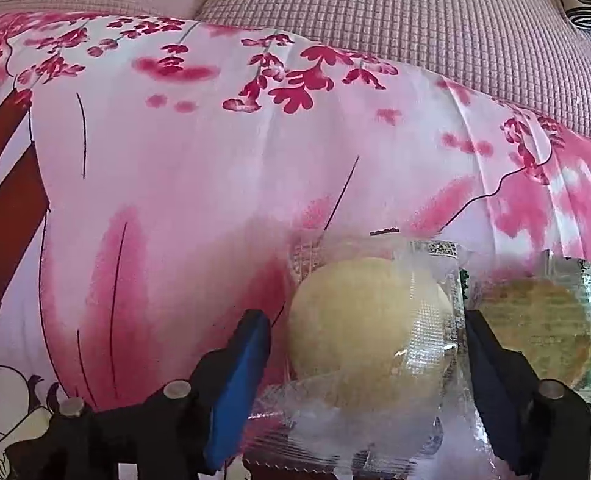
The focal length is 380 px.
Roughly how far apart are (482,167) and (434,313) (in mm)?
110

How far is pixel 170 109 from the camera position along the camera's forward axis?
0.554 ft

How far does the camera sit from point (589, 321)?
0.102 m

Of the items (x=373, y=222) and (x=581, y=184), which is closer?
(x=373, y=222)

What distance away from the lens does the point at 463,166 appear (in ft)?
0.569

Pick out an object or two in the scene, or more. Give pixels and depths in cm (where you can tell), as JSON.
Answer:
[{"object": "pink blossom-print cloth", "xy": [191, 179], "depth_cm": 15.4}, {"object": "clear wrapper", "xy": [371, 338]}]

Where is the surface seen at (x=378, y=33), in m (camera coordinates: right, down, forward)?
(0.053, -0.143, 0.227)

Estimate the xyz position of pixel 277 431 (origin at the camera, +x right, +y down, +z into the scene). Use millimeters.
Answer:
(-8, 67, 121)

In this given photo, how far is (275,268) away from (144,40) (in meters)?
0.165

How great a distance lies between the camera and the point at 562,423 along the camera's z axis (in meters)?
0.054

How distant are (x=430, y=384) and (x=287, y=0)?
0.884 feet

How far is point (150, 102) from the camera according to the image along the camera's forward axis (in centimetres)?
17.0

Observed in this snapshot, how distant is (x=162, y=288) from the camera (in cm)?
13.4

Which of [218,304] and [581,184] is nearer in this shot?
[218,304]

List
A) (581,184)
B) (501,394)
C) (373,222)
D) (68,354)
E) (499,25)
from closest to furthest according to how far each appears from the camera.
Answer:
1. (501,394)
2. (68,354)
3. (373,222)
4. (581,184)
5. (499,25)

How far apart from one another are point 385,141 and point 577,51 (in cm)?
25.8

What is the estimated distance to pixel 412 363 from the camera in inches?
3.84

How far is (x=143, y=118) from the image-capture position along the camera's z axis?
0.538 feet
